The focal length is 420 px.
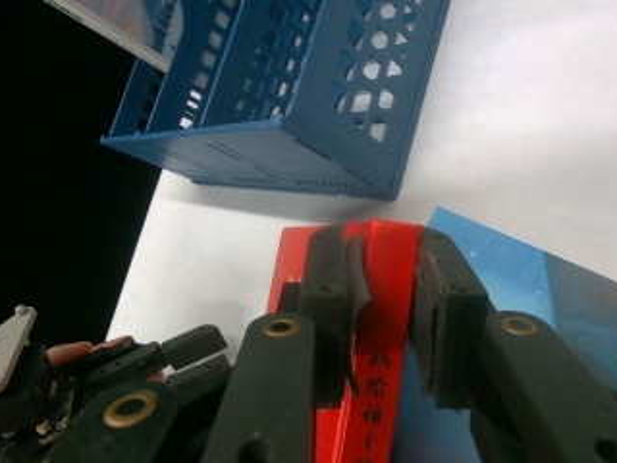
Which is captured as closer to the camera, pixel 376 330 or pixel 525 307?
pixel 376 330

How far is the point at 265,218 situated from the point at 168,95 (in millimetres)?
115

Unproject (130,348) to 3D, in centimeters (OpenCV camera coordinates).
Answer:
(-12.5, 8.2, 30.3)

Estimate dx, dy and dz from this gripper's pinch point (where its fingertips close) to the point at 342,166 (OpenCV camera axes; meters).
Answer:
(0.001, -0.040, 0.105)

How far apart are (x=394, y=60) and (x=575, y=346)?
0.566 feet

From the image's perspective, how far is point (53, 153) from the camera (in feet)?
3.022

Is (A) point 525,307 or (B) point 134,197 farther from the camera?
(B) point 134,197

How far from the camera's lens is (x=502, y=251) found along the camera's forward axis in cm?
15.8

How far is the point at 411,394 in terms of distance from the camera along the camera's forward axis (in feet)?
0.557

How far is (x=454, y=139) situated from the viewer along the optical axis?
229 mm

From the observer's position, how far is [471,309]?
7.3 centimetres

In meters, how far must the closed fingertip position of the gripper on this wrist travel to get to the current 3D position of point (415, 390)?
0.086

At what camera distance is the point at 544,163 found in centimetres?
19.1

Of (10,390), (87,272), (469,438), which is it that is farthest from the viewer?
(87,272)

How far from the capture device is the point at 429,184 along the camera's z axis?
0.233 meters

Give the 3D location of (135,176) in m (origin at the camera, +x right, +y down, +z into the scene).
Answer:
(-0.413, -0.132, 1.040)

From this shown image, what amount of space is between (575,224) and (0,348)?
305mm

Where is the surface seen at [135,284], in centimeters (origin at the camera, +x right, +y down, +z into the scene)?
(-18.3, 5.7, 46.0)

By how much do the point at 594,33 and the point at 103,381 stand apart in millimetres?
348

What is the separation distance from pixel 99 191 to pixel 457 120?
950 mm

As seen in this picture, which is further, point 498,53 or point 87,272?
point 87,272

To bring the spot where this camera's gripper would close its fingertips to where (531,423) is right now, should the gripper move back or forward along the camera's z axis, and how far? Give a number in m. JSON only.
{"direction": "back", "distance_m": 0.060}

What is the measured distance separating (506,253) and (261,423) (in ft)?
0.439

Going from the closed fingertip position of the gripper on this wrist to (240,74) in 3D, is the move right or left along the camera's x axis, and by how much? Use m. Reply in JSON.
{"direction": "left", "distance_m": 0.058}

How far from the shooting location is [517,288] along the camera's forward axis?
150 millimetres

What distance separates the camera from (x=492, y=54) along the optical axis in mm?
226

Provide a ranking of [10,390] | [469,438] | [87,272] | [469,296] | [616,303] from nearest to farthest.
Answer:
1. [469,296]
2. [616,303]
3. [469,438]
4. [10,390]
5. [87,272]
